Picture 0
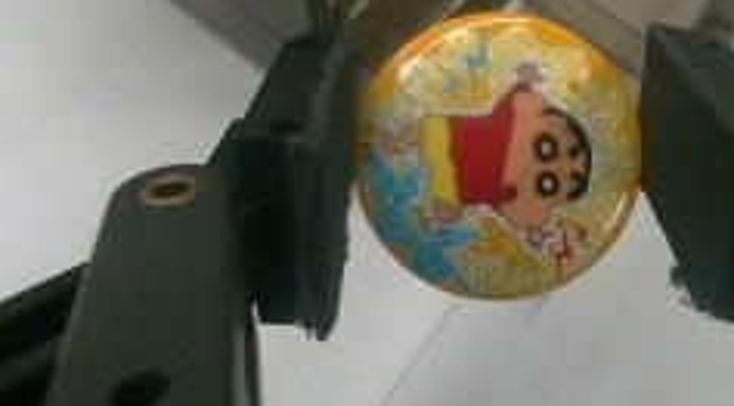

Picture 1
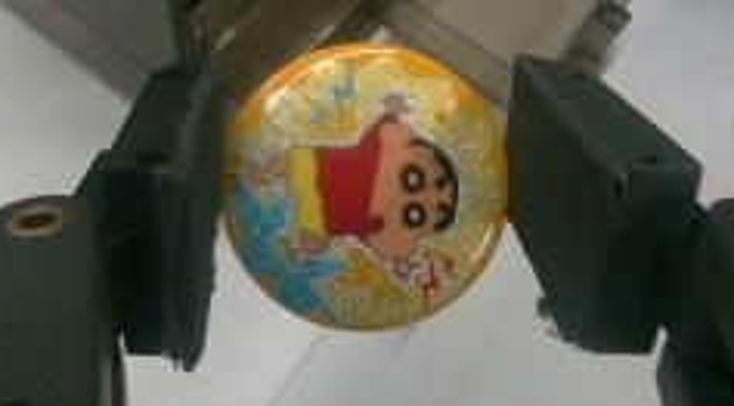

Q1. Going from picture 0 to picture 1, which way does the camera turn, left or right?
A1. right

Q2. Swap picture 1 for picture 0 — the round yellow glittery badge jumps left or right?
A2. right

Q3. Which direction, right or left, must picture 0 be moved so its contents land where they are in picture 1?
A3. left

